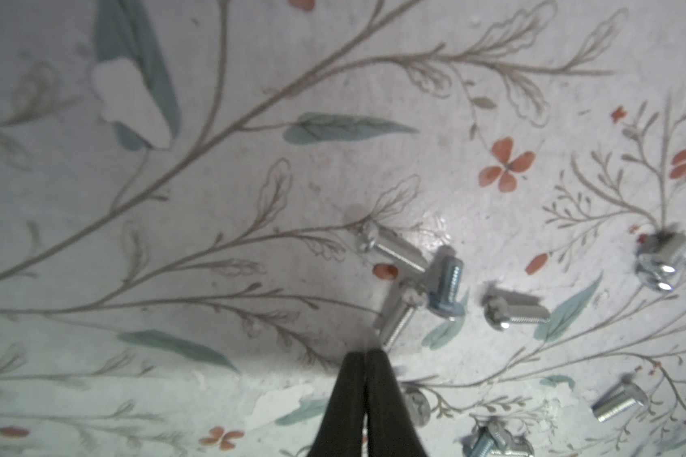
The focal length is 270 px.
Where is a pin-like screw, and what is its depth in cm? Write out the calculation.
Position in the image: (379, 239)
Opposite edges: (358, 231), (428, 266)
Size in the image = √((428 − 358)² + (266 − 231)²) = 78 px
Physical size ≈ 2.2 cm
Depth = focal length × physical size ÷ size in the image = 270 × 2.2 ÷ 78 = 7.6 cm
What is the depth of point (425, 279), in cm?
7.9
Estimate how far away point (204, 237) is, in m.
0.067
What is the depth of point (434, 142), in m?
0.064
